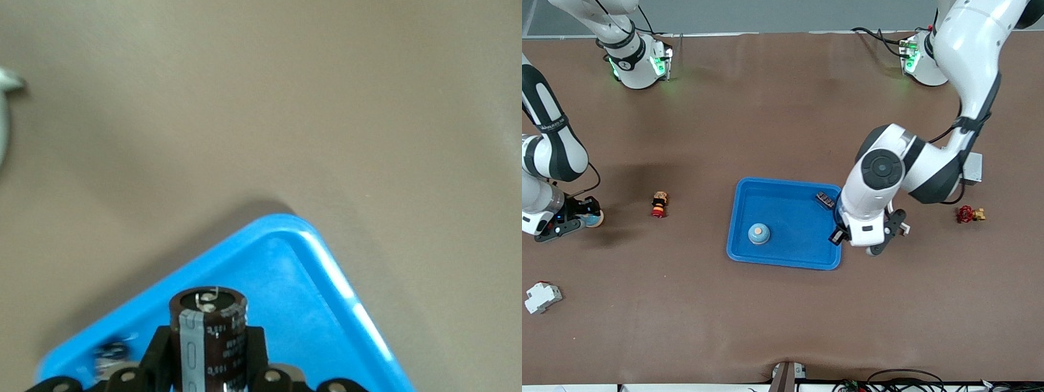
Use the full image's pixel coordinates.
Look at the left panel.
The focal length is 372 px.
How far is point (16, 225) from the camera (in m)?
0.306
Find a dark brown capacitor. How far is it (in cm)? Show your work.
Position in the image: (208, 356)
Edge pixels: (174, 358), (246, 355)
Size in the image = √((246 − 174)² + (358 − 355)²) = 72 px
Actual size ≈ 2.7 cm
Distance from the camera = focal length × actual size ÷ size in the image = 372 × 2.7 ÷ 72 = 14.0 cm
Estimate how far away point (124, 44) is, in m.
0.288
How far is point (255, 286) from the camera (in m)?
0.323
